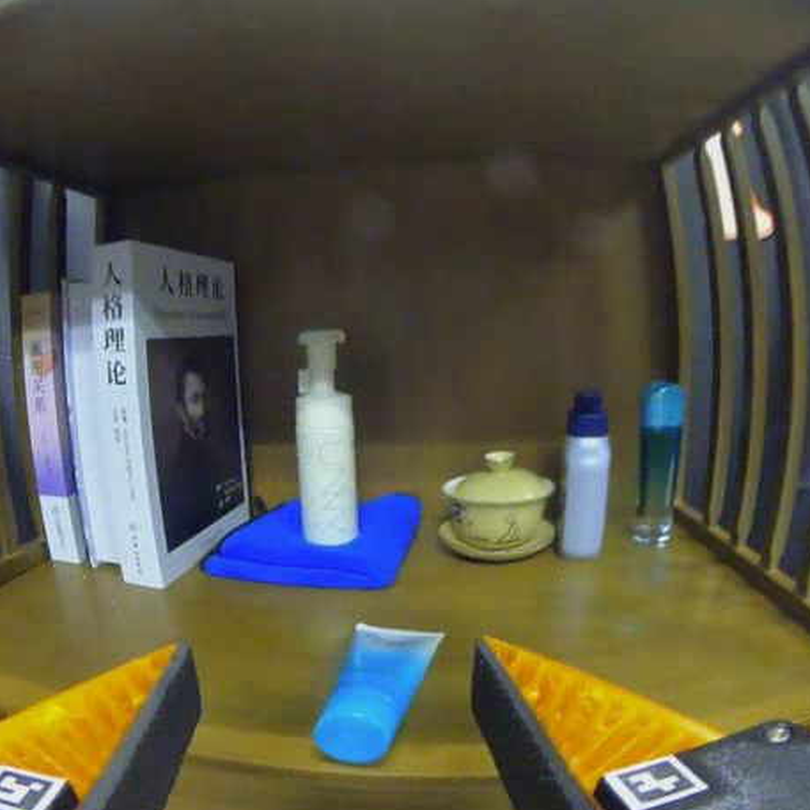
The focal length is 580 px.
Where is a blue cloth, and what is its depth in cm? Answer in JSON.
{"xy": [266, 553], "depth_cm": 41.2}
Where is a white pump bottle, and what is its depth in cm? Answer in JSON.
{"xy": [321, 406], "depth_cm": 44.1}
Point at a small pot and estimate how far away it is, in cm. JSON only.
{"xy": [495, 495], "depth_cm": 39.8}
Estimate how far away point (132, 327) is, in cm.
37.2
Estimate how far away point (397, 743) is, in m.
0.213
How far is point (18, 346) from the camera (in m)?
0.415
